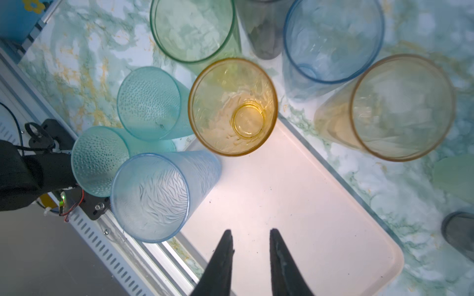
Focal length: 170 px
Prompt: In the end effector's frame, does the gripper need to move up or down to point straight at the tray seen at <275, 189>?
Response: down

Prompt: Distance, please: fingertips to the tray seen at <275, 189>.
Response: 20.5 centimeters

